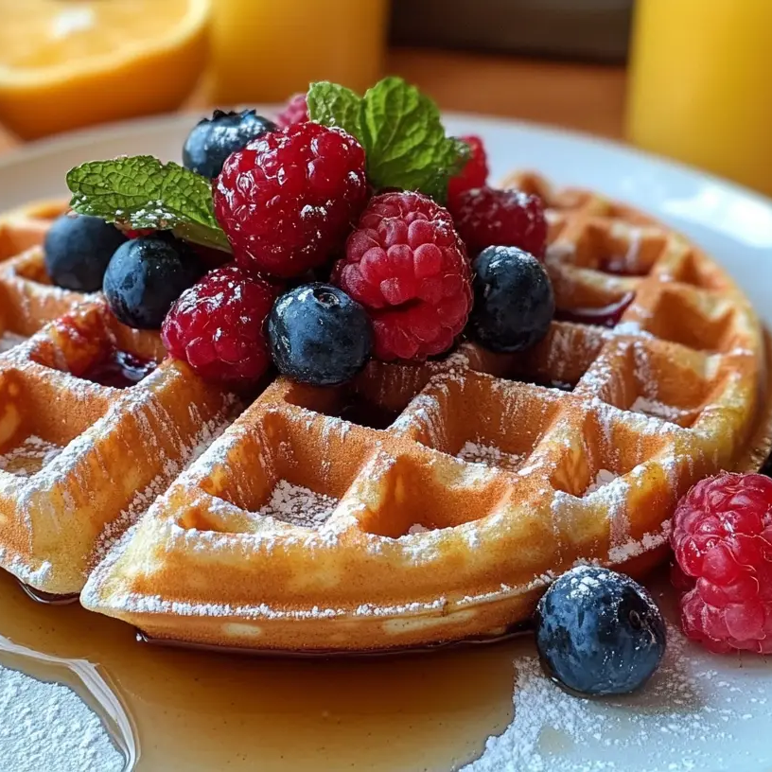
| the raspberry at (748, 566) range from camera | 8.9 inches |
| straight-line distance the mint sprig at (148, 198) to the waffle at (314, 458) | 2.1 inches |
| depth of the waffle at (314, 458) | 9.9 inches |
| range to the mint sprig at (148, 198) | 10.2 inches |
| depth at the blueberry at (600, 632) | 8.7 inches |
| closer to camera (the point at (248, 25) vs the point at (408, 44)) | the point at (248, 25) |
| depth to the point at (720, 321) | 11.3 inches |
| the point at (185, 527) camera range | 9.3 inches |
